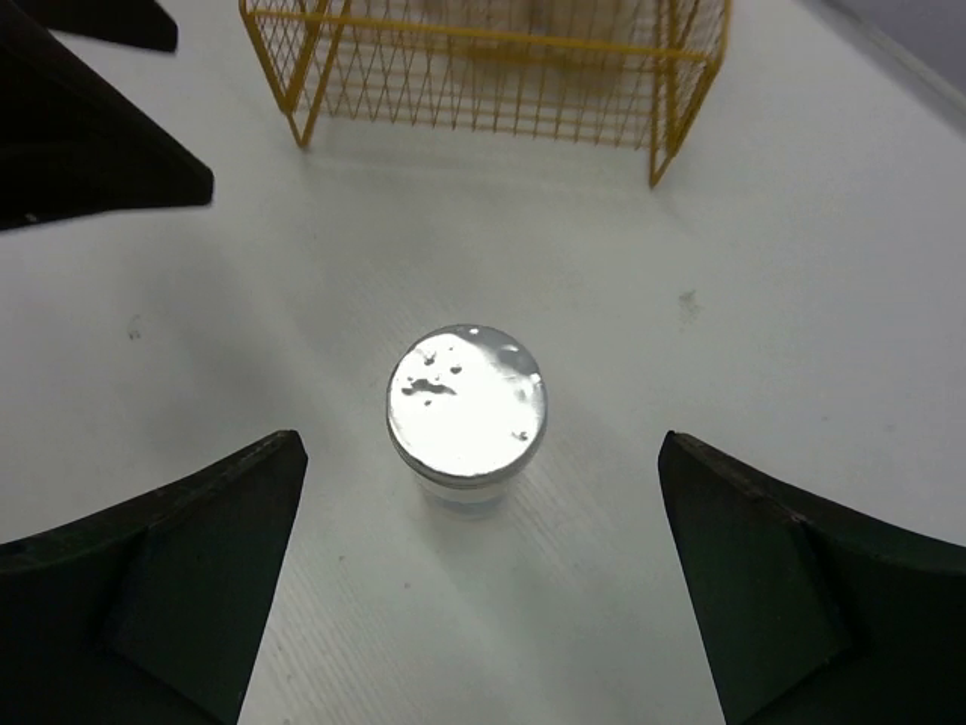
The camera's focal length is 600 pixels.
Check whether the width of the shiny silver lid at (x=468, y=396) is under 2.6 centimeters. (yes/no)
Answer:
no
